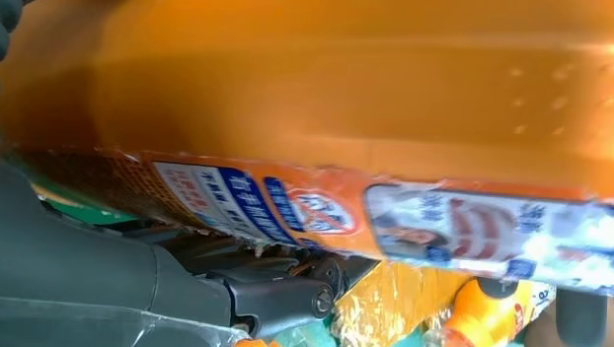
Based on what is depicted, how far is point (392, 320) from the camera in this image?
436 mm

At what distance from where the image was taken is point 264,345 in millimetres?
300

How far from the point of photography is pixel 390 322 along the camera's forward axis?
434 millimetres

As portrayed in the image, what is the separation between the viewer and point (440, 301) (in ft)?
1.571

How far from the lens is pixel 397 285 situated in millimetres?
422

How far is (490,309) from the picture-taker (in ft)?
1.471
